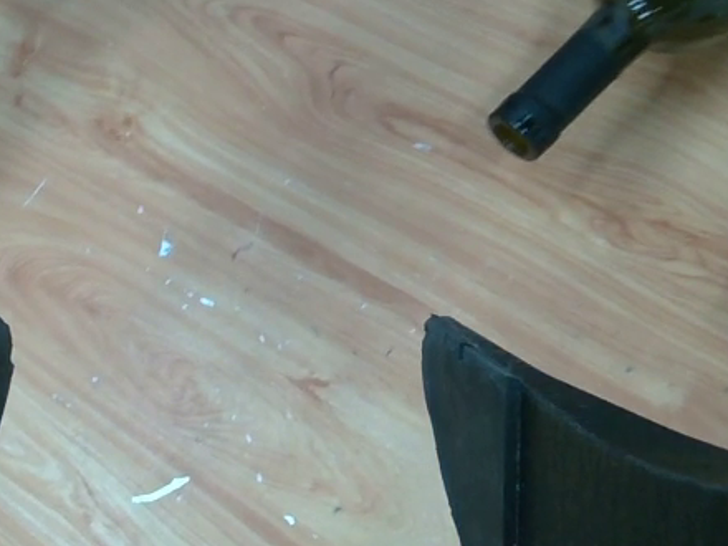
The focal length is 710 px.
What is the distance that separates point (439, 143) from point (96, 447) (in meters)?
0.261

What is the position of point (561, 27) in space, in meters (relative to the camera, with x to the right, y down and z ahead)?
(0.112, -0.143, 0.430)

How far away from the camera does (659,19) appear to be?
33.1cm

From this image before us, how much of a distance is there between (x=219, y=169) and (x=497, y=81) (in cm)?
16.9

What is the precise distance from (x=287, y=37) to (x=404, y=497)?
0.899 feet

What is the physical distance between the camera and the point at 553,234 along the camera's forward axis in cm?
40.7

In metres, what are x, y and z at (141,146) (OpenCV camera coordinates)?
(-0.137, -0.078, 0.420)

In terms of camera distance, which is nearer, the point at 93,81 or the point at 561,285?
the point at 561,285

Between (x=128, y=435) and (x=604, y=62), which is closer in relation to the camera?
(x=604, y=62)

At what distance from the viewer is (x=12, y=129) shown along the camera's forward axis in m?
0.423

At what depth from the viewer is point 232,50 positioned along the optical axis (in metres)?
0.431

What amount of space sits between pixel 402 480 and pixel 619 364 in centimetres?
12.6

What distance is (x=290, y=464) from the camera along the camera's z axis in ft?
1.263

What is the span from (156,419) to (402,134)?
21.5cm

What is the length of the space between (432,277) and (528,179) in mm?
77

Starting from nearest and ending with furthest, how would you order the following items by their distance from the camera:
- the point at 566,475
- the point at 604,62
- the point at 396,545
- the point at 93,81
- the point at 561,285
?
the point at 566,475 < the point at 604,62 < the point at 396,545 < the point at 561,285 < the point at 93,81

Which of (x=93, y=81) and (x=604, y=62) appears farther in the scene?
(x=93, y=81)

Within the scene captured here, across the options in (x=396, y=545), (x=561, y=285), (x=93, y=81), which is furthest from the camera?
(x=93, y=81)

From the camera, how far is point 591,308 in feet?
1.311

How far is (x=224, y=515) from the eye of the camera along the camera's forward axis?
1.247ft

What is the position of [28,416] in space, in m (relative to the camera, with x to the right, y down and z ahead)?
(-0.194, 0.084, 0.390)

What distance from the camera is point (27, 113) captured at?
425mm

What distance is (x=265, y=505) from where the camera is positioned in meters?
0.381
